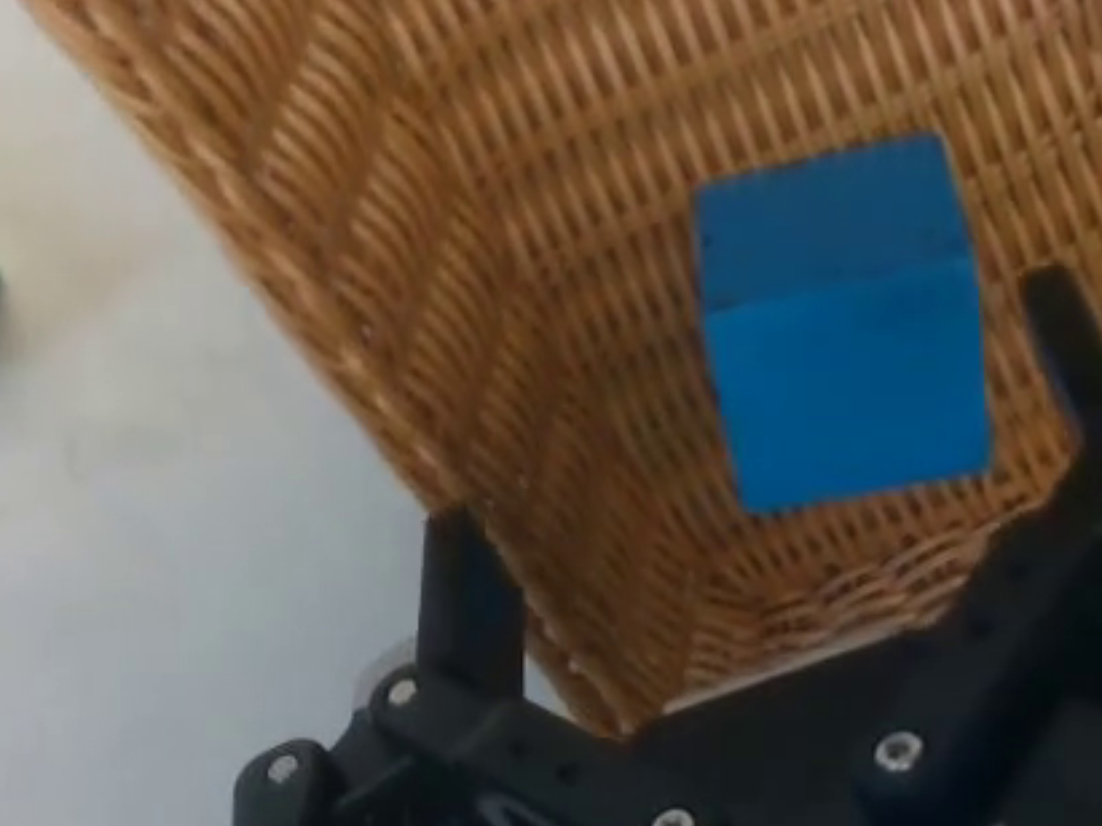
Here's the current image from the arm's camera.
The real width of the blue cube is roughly 5.0 centimetres.
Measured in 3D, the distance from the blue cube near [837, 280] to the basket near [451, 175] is 9.2 centimetres.
